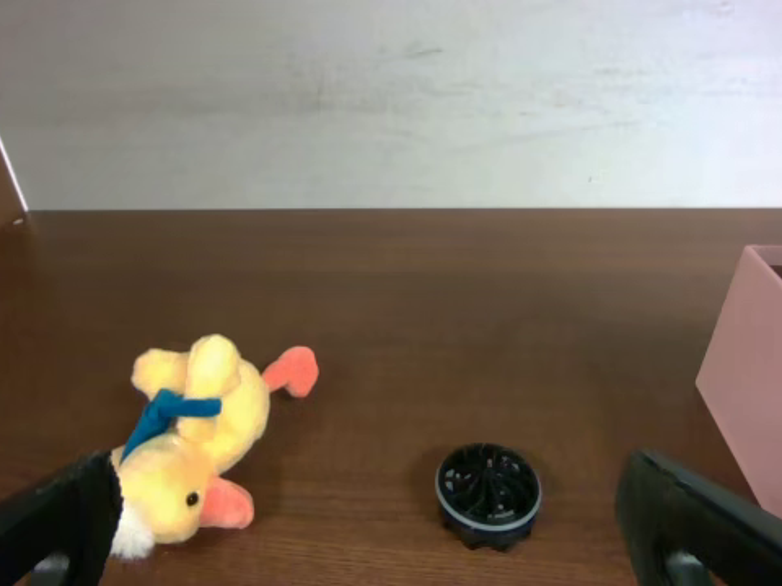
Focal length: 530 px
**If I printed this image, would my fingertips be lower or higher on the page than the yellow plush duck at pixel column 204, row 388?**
lower

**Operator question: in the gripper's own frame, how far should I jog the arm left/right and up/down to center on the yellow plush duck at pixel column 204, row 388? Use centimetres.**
8.8 centimetres left; 9.4 centimetres down

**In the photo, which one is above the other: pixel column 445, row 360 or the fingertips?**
pixel column 445, row 360

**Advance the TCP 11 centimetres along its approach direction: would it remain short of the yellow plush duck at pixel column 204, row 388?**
yep

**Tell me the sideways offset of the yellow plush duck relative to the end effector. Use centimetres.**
8.8 centimetres left

